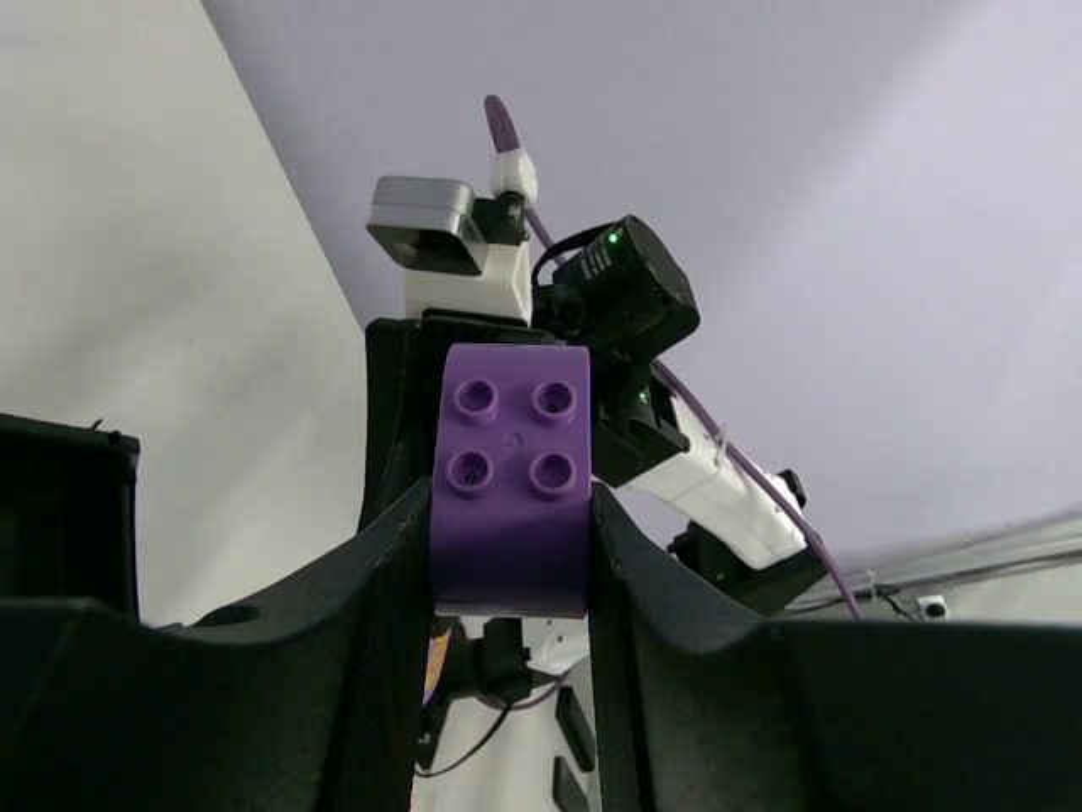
how long is the purple brick
Roughly is fine.
approx. 2 inches
Determine whether the purple brick is narrower than 3 inches.
yes
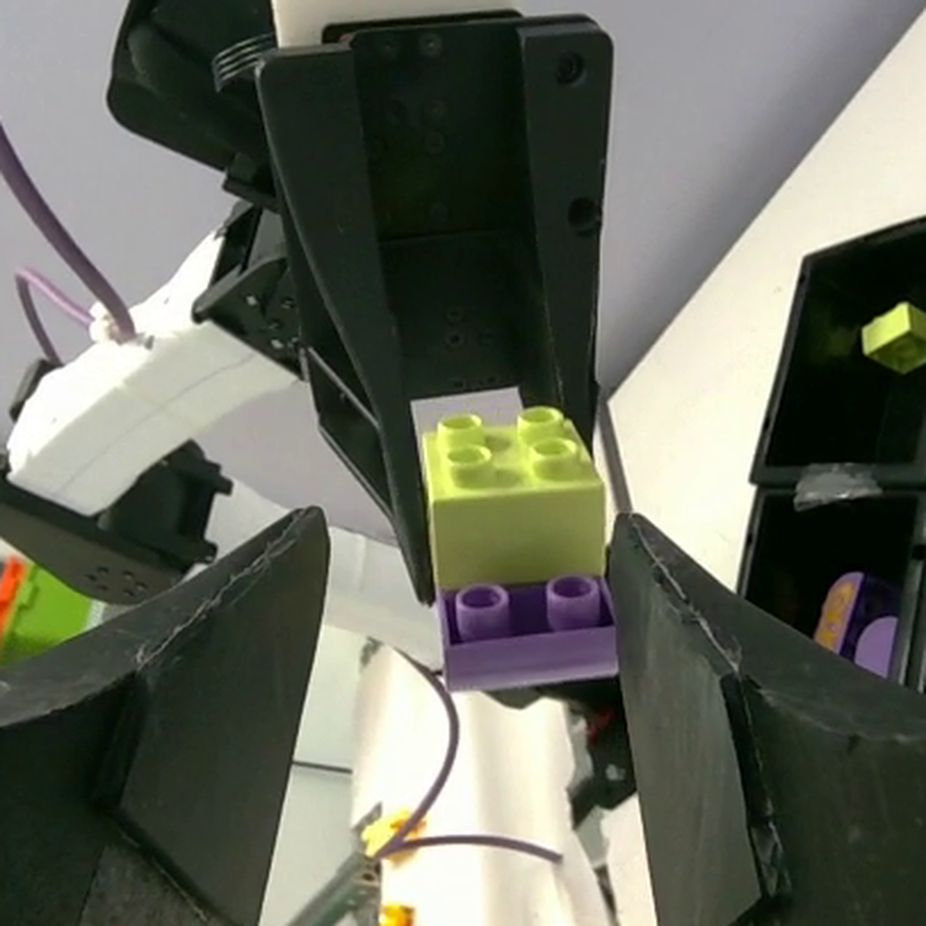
Determine whether the lime brick at (514,491) is narrower than 2.4 inches.
yes
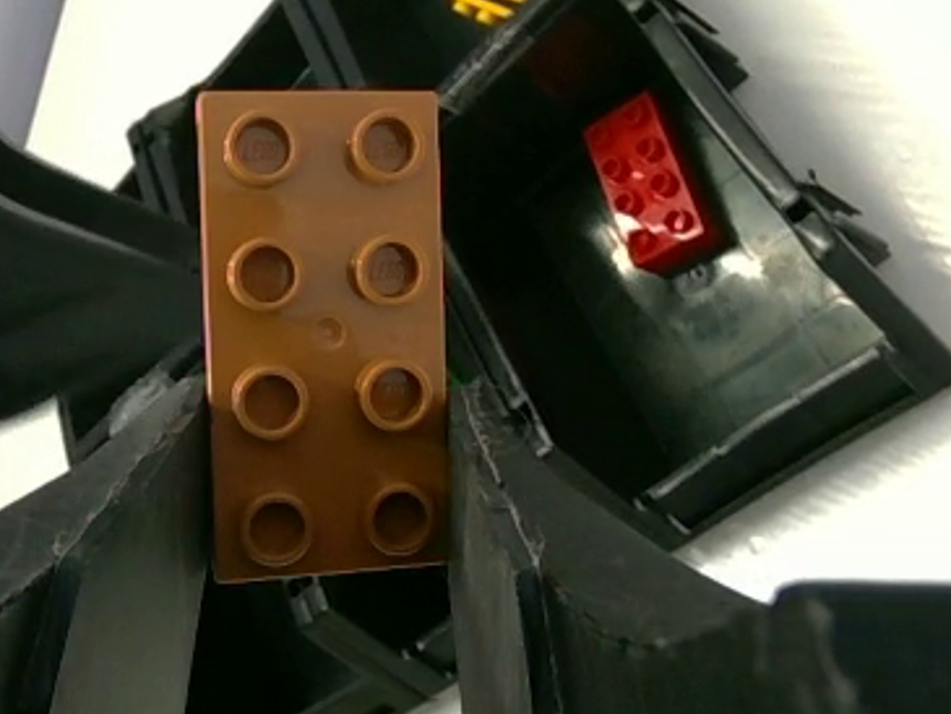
Determine whether the brown lego is narrower than 0.48 inches.
no
